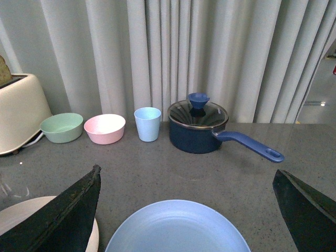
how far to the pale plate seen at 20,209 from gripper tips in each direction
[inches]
Left: 11.0 inches; down: 9.8 inches; forward: 7.0 inches.

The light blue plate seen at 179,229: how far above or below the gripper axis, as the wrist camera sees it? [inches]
Down: 10.5 inches.

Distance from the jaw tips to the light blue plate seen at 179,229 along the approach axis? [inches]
Approx. 6.0 inches.

